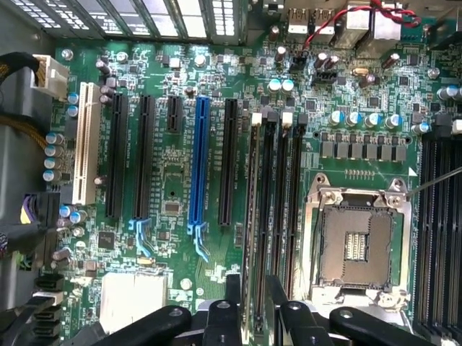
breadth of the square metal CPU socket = 4.9cm.
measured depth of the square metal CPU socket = 20.5cm.
